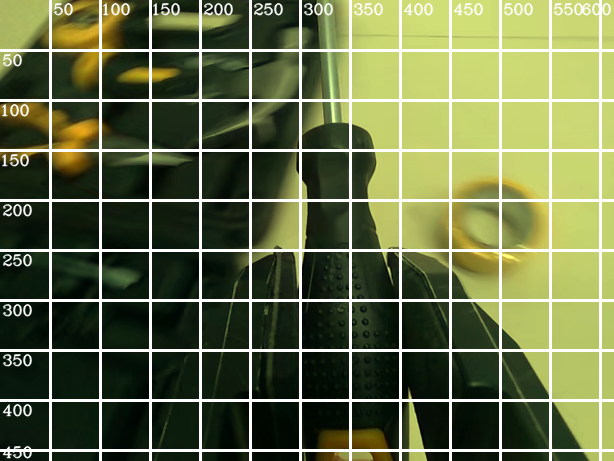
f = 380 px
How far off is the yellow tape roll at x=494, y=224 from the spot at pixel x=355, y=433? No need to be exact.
Roughly 149 mm in a straight line.
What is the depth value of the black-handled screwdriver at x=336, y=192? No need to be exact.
The camera is 89 mm from the black-handled screwdriver at x=336, y=192.
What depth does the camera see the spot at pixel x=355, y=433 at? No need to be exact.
Around 71 mm.
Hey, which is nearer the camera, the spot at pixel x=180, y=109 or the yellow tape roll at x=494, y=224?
The yellow tape roll at x=494, y=224 is nearer.
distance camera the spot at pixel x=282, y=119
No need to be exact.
Estimated at 219 mm.
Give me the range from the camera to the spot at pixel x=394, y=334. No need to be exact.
Its depth is about 77 mm.
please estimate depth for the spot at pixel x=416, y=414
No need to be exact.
Maybe 72 mm.
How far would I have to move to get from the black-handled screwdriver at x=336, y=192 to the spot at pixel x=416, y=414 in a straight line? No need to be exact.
My estimate is 50 mm.
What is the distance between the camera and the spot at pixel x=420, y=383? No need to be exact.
It's about 69 mm away.
